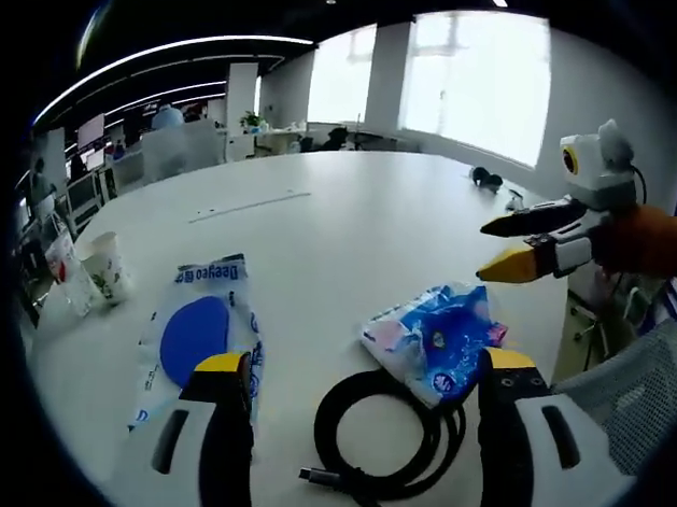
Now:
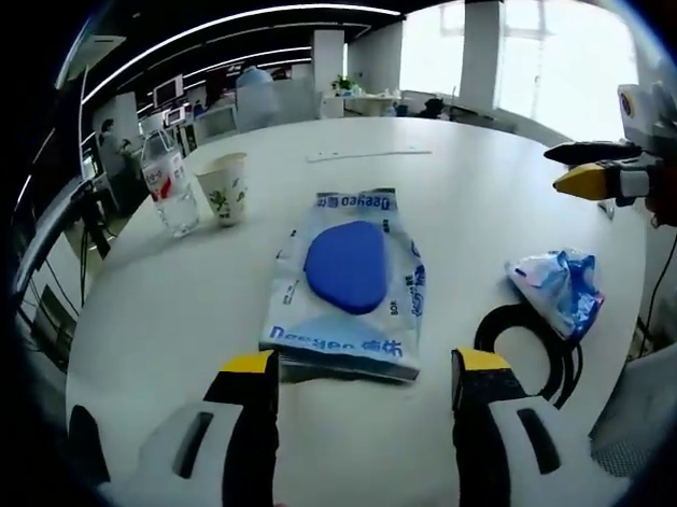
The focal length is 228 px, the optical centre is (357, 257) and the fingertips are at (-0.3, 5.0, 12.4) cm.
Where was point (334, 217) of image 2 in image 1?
[187, 294]
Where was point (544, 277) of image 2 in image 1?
[396, 339]
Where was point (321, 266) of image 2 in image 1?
[172, 350]
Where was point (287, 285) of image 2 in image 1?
[148, 371]
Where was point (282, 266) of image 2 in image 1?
[143, 352]
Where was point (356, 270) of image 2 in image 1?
[198, 353]
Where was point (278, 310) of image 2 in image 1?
[142, 395]
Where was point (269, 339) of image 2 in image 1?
[136, 422]
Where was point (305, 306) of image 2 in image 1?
[162, 390]
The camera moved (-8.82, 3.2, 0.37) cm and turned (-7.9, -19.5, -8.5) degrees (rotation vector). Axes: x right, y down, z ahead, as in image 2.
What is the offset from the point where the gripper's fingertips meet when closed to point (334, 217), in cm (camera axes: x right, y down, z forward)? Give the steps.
Match in image 1: (187, 294)
Lens distortion: too large to triangulate
Depth ≈ 25.6 cm
Right of the camera = (x - centre x) * depth / focal length = (334 - 357) * 25.6 / 228 = -2.6 cm
Down from the camera = (y - centre y) * depth / focal length = (217 - 257) * 25.6 / 228 = -4.5 cm
From the fingertips = (right, down, depth) - fingertips = (-2.6, -4.5, 25.6) - (-0.3, 5.0, 12.4) = (-2.3, -9.5, 13.2) cm
Between the fingers? no
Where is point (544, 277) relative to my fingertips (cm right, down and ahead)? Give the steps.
Match in image 1: (396, 339)
Lens distortion: too large to triangulate
Depth ≈ 15.1 cm
Right of the camera ≈ 16.5 cm
Down from the camera ≈ 1.7 cm
From the fingertips = (right, down, depth) - fingertips = (16.5, 1.7, 15.1) - (-0.3, 5.0, 12.4) = (16.8, -3.3, 2.7) cm
Between the fingers? no
